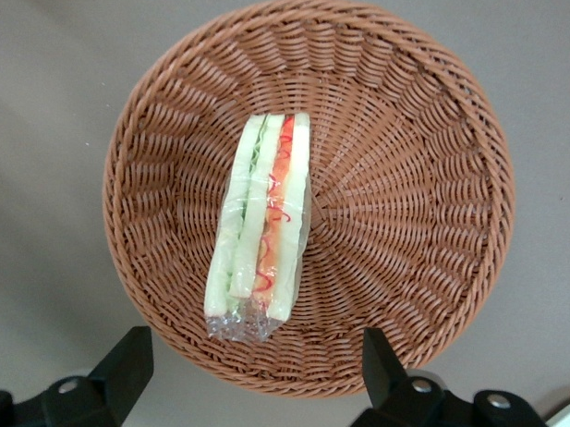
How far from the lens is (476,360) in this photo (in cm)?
33.1

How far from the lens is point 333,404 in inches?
13.82

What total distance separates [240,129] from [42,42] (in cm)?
17.9

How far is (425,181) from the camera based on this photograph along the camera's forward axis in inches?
11.21

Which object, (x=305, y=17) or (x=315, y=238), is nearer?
(x=305, y=17)

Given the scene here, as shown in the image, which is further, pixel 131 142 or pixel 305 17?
pixel 131 142

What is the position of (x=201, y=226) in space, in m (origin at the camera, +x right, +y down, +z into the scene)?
(-0.071, 0.011, 0.305)

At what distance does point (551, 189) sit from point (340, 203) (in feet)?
0.58

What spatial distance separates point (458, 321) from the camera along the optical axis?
0.26 meters

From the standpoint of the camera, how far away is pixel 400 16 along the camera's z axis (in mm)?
273

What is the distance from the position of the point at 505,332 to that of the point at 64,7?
46.7 cm

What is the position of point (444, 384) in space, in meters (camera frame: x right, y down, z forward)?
(0.153, 0.164, 0.339)

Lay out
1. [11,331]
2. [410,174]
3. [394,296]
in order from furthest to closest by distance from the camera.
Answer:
[11,331], [394,296], [410,174]

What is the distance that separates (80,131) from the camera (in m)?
0.31

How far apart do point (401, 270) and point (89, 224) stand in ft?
0.92

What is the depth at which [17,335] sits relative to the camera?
1.172 feet

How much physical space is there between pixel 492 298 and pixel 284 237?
0.22m

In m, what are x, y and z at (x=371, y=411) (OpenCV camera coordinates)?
(0.021, 0.048, 0.086)

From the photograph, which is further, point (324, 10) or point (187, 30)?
point (187, 30)

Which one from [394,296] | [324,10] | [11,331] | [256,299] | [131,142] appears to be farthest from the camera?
[11,331]

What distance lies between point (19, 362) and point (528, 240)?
50.1cm

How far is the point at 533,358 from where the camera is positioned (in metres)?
0.33

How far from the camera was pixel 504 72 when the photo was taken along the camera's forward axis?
0.28 metres
